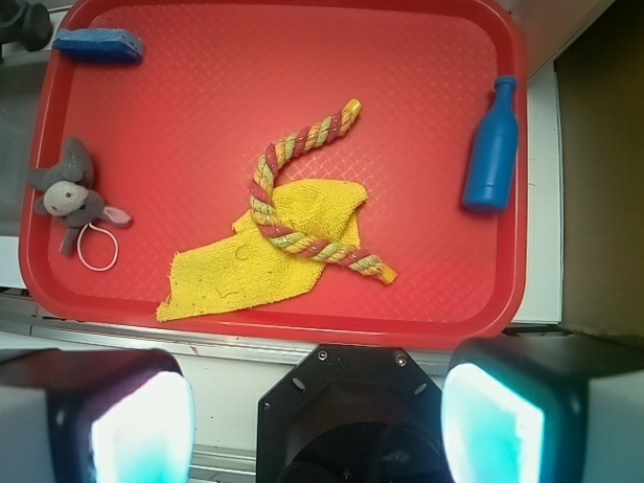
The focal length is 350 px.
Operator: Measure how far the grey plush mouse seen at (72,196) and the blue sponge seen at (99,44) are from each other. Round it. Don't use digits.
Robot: fourteen centimetres
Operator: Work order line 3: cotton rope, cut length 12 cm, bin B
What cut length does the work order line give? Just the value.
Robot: 12 cm
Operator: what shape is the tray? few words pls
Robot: Rectangular with rounded corners
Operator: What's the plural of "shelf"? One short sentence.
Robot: The plural of "shelf" is "shelves".
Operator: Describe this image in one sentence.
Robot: A red tray seen from above holds a twisted multicolored rope on a yellow cloth, a blue bottle, a small grey plush toy and a blue block-like item, with dark gripper parts at the bottom edge.
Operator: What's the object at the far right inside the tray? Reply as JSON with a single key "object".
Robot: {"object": "blue bottle"}
